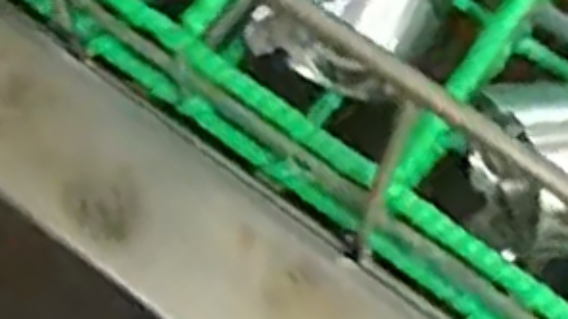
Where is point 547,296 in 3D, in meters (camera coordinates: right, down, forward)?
(0.126, 0.065, 0.556)

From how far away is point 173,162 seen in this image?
63.9 centimetres

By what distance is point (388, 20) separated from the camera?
0.622 metres

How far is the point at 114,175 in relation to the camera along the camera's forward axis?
638 mm

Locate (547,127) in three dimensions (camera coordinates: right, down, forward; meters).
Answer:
(0.139, -0.017, 0.607)

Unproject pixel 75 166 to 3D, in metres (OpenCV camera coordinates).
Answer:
(-0.115, 0.004, 0.642)

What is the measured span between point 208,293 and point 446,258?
12.8 centimetres

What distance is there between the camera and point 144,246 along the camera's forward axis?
63.0 centimetres

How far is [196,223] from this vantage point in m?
0.633

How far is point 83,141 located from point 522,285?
25.0 centimetres

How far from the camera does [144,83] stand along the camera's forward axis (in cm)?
67.7

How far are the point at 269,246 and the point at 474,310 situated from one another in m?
0.120

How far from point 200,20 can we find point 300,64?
0.294 feet

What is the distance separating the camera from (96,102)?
645 millimetres

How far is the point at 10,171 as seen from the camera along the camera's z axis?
0.642 metres

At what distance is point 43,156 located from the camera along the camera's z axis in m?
0.642

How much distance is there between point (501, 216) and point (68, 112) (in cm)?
25.6

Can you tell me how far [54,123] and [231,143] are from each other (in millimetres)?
101
